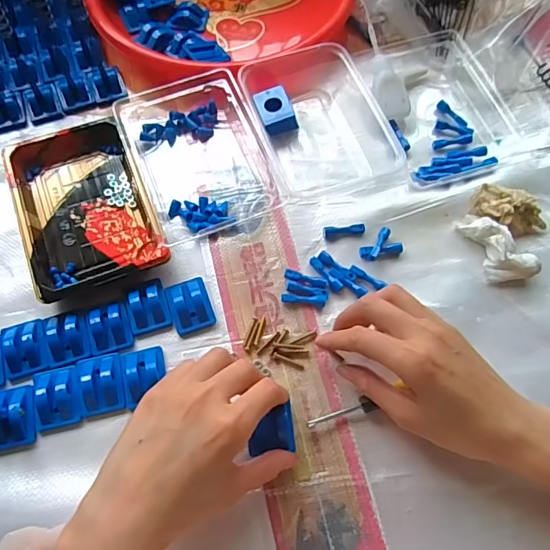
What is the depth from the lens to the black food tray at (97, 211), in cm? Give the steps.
Opposite edges: (56, 132), (106, 284)
Real span across the view ~ 14.4 cm
Apparent span = sqrt((106 - 56)**2 + (284 - 132)**2) = 160 px
Focal length ~ 470 px
Depth = focal length * real span / apparent span = 470 * 14.4 / 160 = 42.3 cm
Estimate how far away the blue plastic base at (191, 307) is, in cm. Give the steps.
Opposite edges: (180, 282), (198, 333)
Real span across the view ~ 4.4 cm
Apparent span = sqrt((198 - 180)**2 + (333 - 282)**2) = 54 px
Depth = focal length * real span / apparent span = 470 * 4.4 / 54 = 38.3 cm
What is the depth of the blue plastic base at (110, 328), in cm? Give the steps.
Opposite edges: (103, 306), (115, 352)
Real span across the view ~ 3.9 cm
Apparent span = sqrt((115 - 103)**2 + (352 - 306)**2) = 48 px
Depth = focal length * real span / apparent span = 470 * 3.9 / 48 = 38.2 cm
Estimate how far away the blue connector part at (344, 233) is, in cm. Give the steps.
Opposite edges: (323, 234), (365, 230)
Real span across the view ~ 3.9 cm
Apparent span = sqrt((365 - 323)**2 + (234 - 230)**2) = 42 px
Depth = focal length * real span / apparent span = 470 * 3.9 / 42 = 43.6 cm
